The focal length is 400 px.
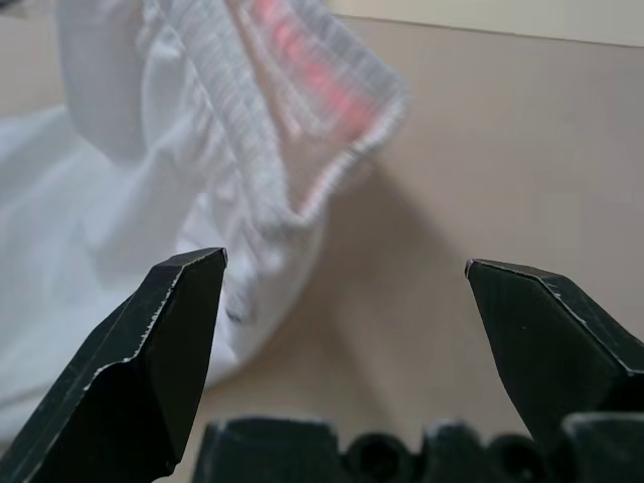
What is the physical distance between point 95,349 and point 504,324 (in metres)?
0.08

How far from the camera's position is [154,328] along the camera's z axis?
0.06 metres

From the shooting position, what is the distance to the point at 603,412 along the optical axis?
6.0 centimetres

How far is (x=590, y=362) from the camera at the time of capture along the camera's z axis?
0.201 feet

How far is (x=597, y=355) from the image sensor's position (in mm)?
60

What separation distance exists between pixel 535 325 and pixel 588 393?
14 millimetres

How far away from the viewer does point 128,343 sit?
5.8 centimetres

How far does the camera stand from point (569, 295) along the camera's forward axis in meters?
0.07

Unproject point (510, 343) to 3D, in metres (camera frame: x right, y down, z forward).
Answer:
(0.040, 0.021, 0.082)

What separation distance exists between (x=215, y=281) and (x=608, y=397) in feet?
0.25

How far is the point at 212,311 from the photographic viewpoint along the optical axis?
0.288 ft

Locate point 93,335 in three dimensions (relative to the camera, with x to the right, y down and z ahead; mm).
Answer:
(-35, 15, 61)

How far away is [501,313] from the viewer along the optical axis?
3.38 inches

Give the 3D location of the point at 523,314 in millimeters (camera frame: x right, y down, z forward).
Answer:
(40, 14, 77)

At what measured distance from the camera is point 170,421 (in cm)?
6.3

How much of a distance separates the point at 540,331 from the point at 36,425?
8.1 cm
